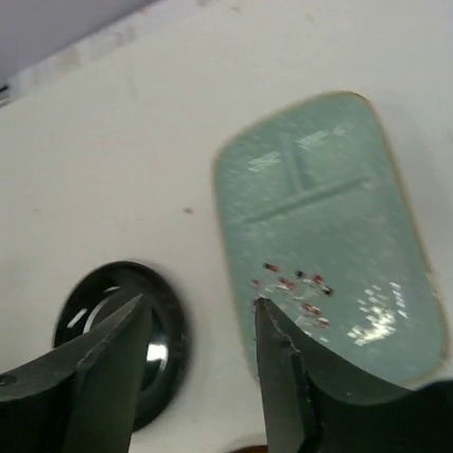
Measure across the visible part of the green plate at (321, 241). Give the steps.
Physical size ≈ 13.7 cm
Edge pixels: (232, 281), (414, 224)
Apparent size = sqrt((414 - 232)^2 + (281 - 224)^2) = 191 px
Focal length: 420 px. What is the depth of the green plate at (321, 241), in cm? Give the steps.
Distance from the camera = focal length * physical size / apparent size = 420 * 13.7 / 191 = 30.1 cm
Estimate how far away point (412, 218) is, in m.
0.272
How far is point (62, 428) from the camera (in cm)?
6.8
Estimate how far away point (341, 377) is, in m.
0.080
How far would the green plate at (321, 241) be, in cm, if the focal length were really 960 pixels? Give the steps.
Distance from the camera = focal length * physical size / apparent size = 960 * 13.7 / 191 = 68.9 cm
